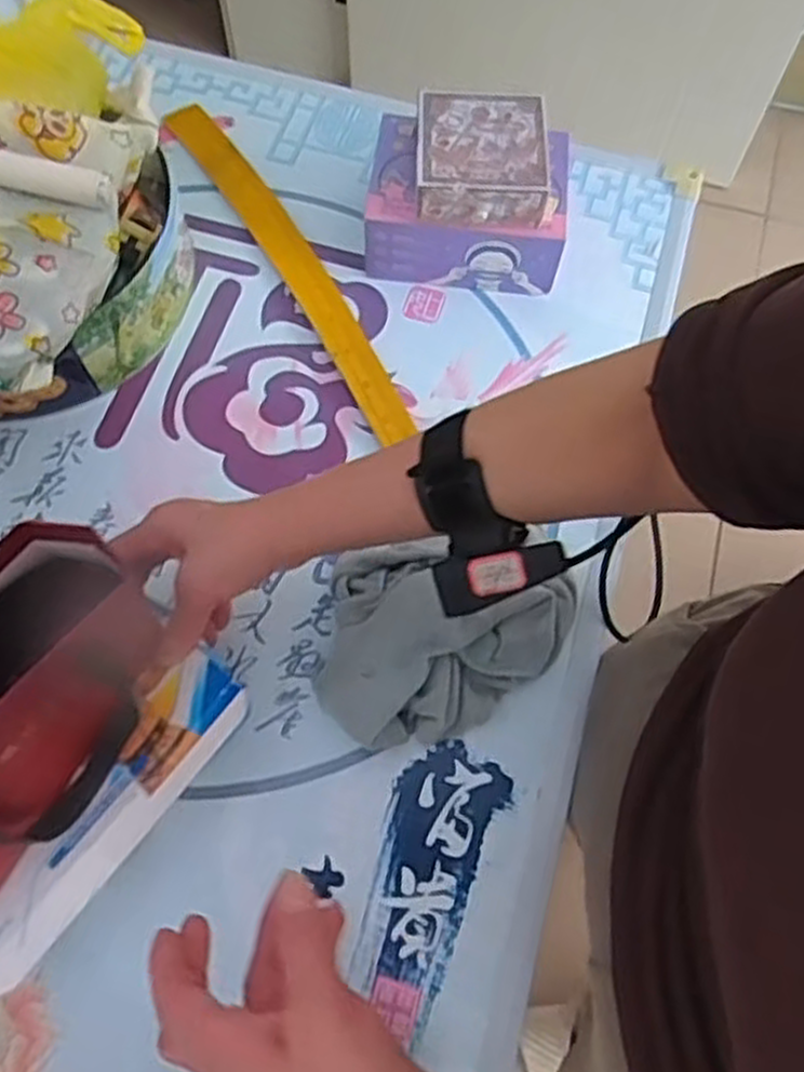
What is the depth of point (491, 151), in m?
0.58
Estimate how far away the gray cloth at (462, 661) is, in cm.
51.8
